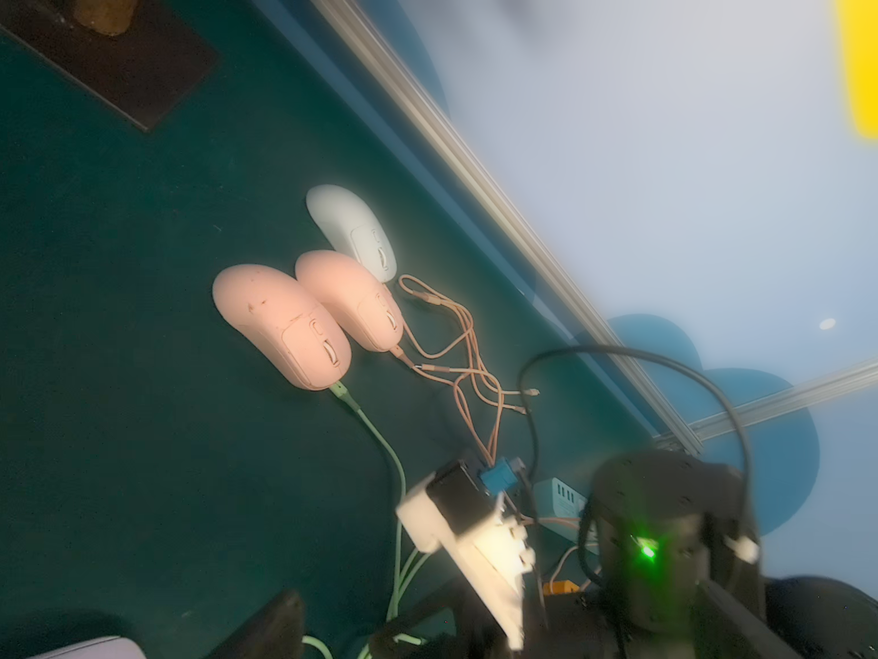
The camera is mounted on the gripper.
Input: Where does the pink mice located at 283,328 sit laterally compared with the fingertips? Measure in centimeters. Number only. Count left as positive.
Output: +15.2
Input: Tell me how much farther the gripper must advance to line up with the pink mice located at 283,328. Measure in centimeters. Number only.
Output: 19.8
